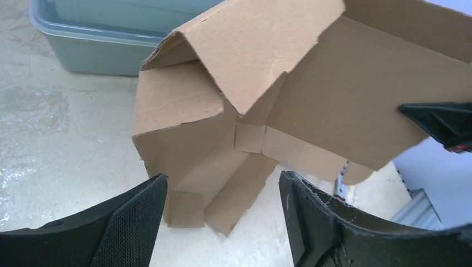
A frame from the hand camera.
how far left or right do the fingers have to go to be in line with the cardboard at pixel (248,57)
For the cardboard at pixel (248,57): 1.4cm to the right.

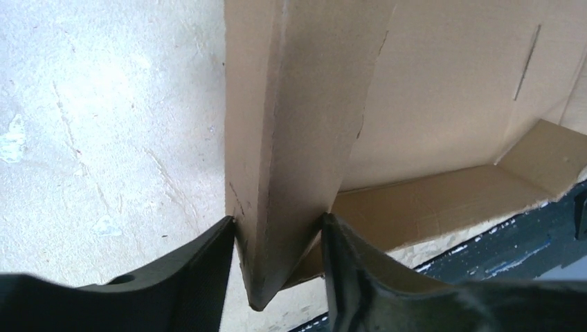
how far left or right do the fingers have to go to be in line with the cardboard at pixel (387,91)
For the cardboard at pixel (387,91): 6.9cm to the right.

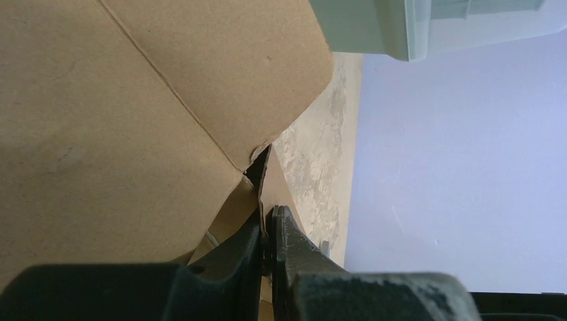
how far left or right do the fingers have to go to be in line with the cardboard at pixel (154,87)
For the cardboard at pixel (154,87): 2.9cm to the left.

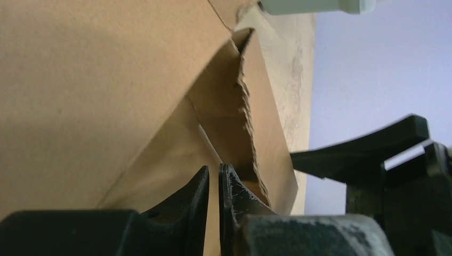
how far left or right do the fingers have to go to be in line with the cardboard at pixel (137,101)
For the cardboard at pixel (137,101): 2.3cm to the left.

